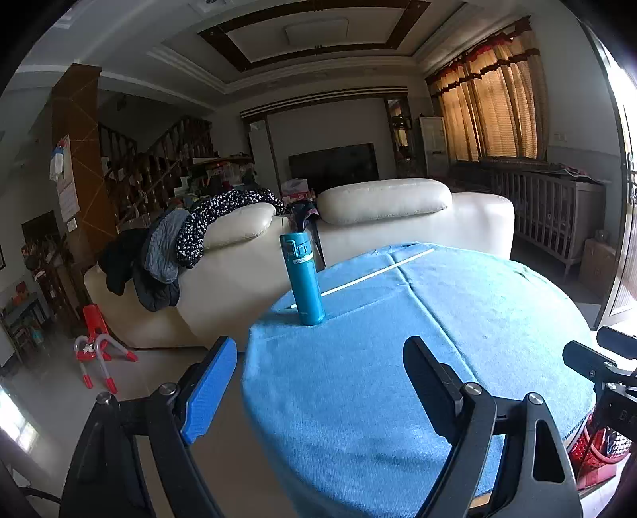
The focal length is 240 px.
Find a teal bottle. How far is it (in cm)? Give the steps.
Position in the image: (305, 279)
Edges: (290, 281), (316, 276)
Size in the image = √((316 - 290)² + (281 - 276)²) = 26 px
Actual size ≈ 6.0 cm
Distance from the camera = focal length × actual size / size in the image = 240 × 6.0 / 26 = 55.4 cm
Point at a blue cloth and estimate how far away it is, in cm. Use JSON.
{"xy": [458, 319], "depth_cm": 49.0}
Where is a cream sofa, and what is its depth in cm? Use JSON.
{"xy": [398, 211], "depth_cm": 84.8}
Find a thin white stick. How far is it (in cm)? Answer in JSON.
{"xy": [378, 272], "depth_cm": 77.1}
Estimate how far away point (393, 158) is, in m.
4.333
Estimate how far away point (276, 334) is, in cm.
57.5
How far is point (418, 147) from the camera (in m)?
4.059
